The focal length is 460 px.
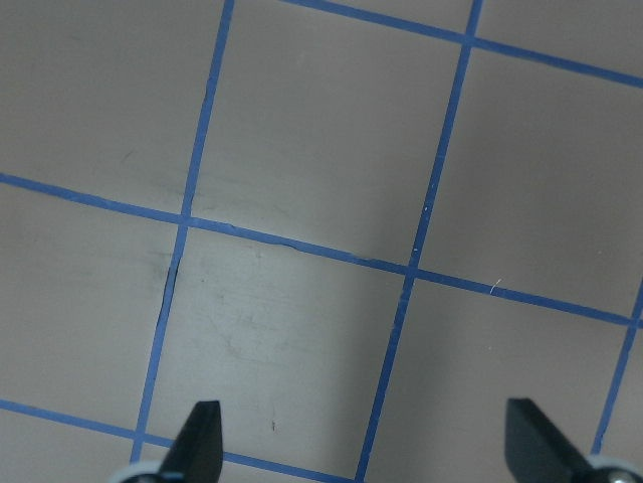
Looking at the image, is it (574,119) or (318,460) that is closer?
(574,119)

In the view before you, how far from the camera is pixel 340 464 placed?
0.501 metres

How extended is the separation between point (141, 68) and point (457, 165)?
13.21 inches

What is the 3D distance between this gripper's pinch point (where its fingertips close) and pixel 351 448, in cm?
37.7

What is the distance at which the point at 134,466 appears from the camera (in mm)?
502

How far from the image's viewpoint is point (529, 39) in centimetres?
46.5

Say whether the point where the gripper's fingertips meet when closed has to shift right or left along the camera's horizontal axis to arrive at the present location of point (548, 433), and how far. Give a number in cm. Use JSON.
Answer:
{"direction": "right", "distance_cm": 4.6}

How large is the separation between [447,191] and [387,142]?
0.080 metres

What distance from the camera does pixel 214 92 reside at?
0.470 meters

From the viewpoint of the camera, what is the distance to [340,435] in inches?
19.63

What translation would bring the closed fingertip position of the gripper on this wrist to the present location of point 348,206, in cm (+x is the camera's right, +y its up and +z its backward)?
(1.1, 9.3, -31.9)

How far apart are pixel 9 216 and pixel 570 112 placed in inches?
23.09

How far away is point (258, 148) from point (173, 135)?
3.46 inches

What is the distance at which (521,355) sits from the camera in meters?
0.491

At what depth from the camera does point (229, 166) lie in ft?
1.563

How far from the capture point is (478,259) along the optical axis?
0.483 m

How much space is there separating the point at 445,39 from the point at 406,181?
0.146 metres

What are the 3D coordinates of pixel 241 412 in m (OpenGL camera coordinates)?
(-0.090, -0.183, -0.497)

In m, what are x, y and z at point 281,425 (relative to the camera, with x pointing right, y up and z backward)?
(-0.047, -0.197, -0.498)

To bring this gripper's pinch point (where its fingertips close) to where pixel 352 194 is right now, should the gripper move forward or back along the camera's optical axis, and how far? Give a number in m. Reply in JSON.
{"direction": "forward", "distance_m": 0.318}

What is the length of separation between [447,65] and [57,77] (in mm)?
395

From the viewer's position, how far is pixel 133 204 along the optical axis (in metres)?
0.480

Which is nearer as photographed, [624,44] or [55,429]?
[624,44]

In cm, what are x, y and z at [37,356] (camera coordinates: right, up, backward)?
(-30.7, -12.3, -49.3)
